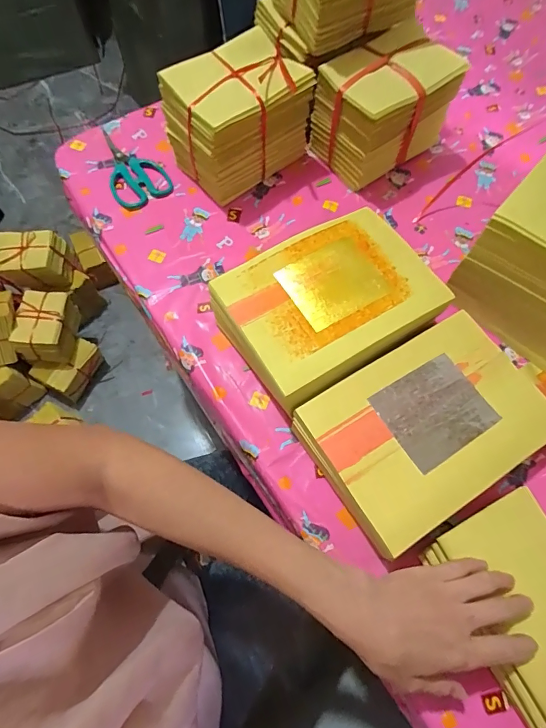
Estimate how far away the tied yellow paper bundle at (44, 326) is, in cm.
116.3
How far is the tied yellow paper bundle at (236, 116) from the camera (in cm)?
56.3
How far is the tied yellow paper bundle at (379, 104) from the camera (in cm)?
57.9
